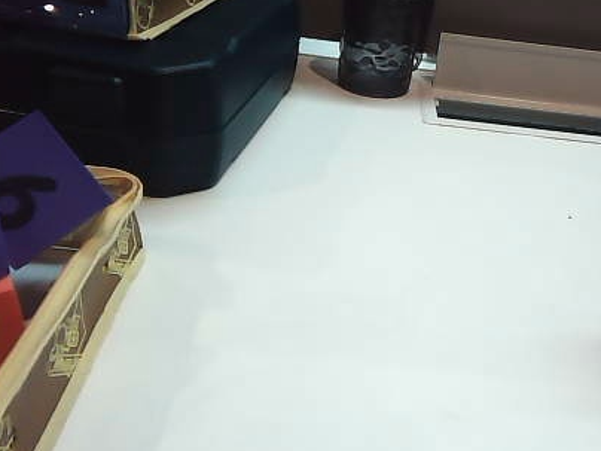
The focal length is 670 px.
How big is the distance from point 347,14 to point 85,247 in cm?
40.9

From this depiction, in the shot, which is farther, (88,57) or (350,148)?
(350,148)

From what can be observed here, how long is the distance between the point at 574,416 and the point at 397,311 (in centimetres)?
10.6

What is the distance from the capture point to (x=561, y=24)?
2.212 feet

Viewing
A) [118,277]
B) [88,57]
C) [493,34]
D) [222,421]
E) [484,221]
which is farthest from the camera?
[493,34]

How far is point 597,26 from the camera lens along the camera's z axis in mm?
670

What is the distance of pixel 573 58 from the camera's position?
0.661 m

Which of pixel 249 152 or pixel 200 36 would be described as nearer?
pixel 200 36

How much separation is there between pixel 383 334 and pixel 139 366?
12.1 centimetres

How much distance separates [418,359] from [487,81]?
431mm

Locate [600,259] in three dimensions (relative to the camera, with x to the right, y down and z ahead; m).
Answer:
(0.197, 0.023, 0.427)

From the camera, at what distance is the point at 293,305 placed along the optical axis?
36.9 cm

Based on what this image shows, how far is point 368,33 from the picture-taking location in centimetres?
63.2

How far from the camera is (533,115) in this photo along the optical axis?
2.120 ft

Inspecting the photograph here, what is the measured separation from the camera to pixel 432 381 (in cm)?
32.3

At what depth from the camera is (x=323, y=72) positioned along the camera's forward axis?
0.710 m

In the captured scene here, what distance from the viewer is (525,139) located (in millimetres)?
594

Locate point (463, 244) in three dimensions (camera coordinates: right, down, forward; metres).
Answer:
(0.106, 0.013, 0.432)

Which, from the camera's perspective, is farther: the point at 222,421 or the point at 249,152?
the point at 249,152

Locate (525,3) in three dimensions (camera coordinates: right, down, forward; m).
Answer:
(0.229, -0.226, 0.669)

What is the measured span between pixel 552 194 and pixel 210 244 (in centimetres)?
26.6

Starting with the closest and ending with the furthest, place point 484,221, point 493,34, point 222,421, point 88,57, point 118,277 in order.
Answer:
1. point 222,421
2. point 118,277
3. point 88,57
4. point 484,221
5. point 493,34

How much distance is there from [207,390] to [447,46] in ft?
1.586
